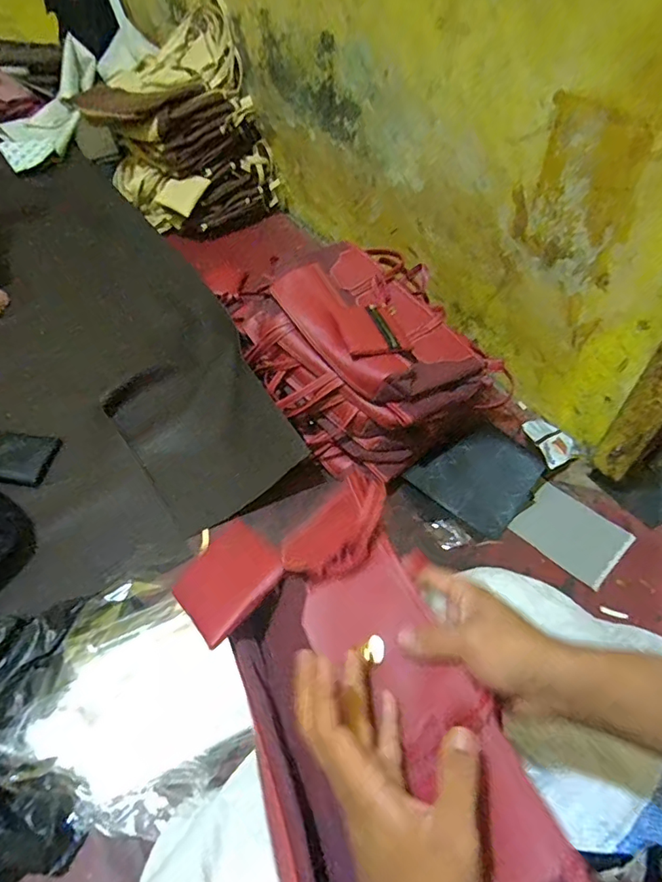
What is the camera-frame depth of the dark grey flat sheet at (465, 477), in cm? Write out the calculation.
Edges: (412, 467), (500, 536)
Physical size parallel to the image plane ≈ 19.1 cm
Size in pixels = √((500 - 412)² + (536 - 467)²) = 112 px
Focal length ≈ 510 px
Depth = focal length · physical size / size in pixels = 510 · 19.1 / 112 = 87.0 cm
